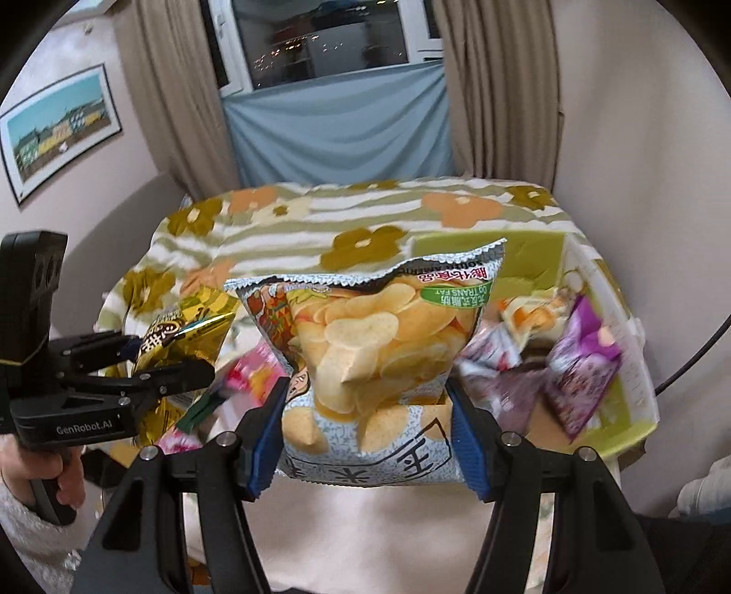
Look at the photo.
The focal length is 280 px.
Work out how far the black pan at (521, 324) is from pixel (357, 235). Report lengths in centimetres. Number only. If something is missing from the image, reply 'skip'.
skip
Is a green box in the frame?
Yes.
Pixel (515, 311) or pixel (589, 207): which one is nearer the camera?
pixel (515, 311)
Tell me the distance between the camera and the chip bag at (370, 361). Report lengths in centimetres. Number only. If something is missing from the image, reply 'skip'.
7.6
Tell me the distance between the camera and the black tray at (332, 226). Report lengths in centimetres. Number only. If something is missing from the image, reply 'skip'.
skip
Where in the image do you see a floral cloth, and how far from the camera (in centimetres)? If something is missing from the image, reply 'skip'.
(320, 224), 100.5 centimeters
